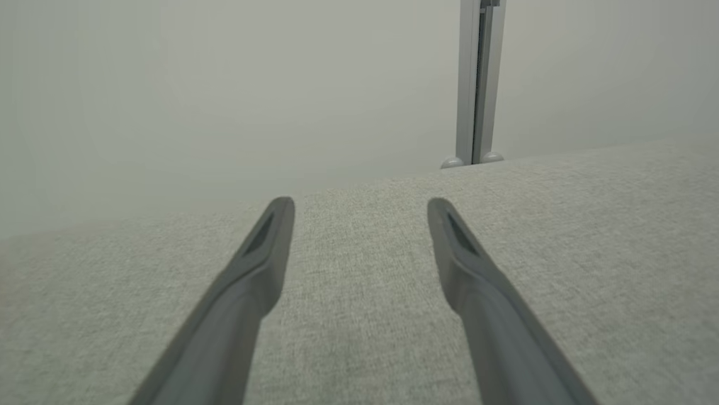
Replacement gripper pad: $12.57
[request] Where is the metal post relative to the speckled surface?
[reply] The metal post stands at the far edge of the speckled surface.
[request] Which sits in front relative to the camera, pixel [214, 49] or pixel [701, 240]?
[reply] Of pixel [214, 49] and pixel [701, 240], the lower depth value goes to pixel [701, 240].
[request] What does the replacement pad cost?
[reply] $12.57
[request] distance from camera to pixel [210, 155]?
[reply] The z-distance from the camera to pixel [210, 155] is 0.534 m.
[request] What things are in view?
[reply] Two grey gripper fingers, a speckled grey surface, a metal post and a plain pale background.
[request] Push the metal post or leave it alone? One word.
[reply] Leave
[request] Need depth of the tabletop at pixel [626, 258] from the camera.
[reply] The tabletop at pixel [626, 258] sits 0.155 m from the camera.
